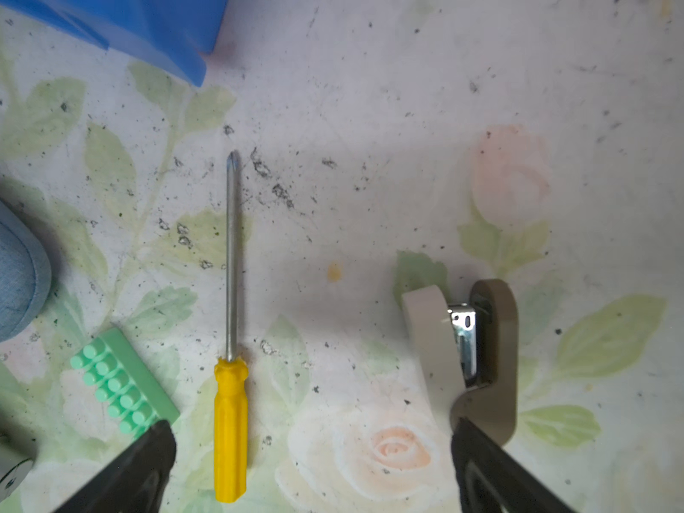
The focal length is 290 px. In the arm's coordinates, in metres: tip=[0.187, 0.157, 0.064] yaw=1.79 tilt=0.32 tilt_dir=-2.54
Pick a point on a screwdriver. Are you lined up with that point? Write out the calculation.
Screwdriver: pixel (230, 369)
Spot straight below the gripper: (323, 349)
Error right in the image ≈ -0.047 m
Error up in the image ≈ -0.007 m
Image right, in the arm's axes = (cos(yaw), sin(yaw)) = (cos(1.79), sin(1.79)) = (-0.217, 0.976)
Image up, in the arm's axes = (-sin(yaw), cos(yaw)) = (-0.976, -0.217)
Move = error right × image right + error up × image up = -0.047 × (-0.217, 0.976) + (-0.007) × (-0.976, -0.217) = (0.017, -0.044) m
Target = tip + move = (0.187, 0.157) + (0.017, -0.044) = (0.204, 0.113) m
Length of the move = √(0.017² + (-0.044)²) = 0.047 m
Lined up (within 0.02 m)? 0.047 ≥ 0.02, so no
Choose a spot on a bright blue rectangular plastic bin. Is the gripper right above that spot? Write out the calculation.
Bright blue rectangular plastic bin: pixel (161, 30)
Spot straight below the gripper: (323, 349)
Error right in the image ≈ -0.050 m
Error up in the image ≈ 0.121 m
Image right, in the arm's axes = (cos(yaw), sin(yaw)) = (cos(1.79), sin(1.79)) = (-0.217, 0.976)
Image up, in the arm's axes = (-sin(yaw), cos(yaw)) = (-0.976, -0.217)
Move = error right × image right + error up × image up = -0.050 × (-0.217, 0.976) + 0.121 × (-0.976, -0.217) = (-0.107, -0.075) m
Target = tip + move = (0.187, 0.157) + (-0.107, -0.075) = (0.080, 0.082) m
Length of the move = √((-0.107)² + (-0.075)²) = 0.131 m
Lined up (within 0.02 m)? 0.131 ≥ 0.02, so no
